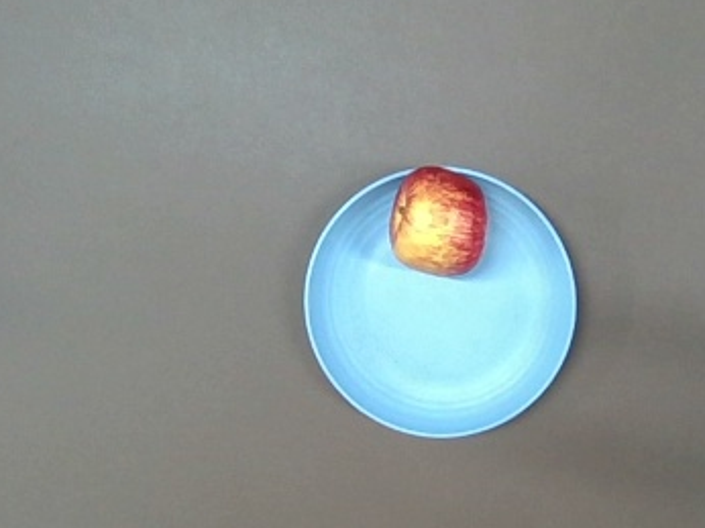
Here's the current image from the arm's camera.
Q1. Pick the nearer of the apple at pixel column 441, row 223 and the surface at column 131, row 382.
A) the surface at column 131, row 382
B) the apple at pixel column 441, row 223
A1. B

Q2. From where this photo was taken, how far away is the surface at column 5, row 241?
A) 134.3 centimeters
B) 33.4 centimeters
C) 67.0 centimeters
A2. C

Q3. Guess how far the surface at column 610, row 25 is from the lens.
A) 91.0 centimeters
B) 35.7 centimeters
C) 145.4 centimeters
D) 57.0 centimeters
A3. D

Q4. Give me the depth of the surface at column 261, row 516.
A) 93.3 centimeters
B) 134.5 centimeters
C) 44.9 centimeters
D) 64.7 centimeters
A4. D

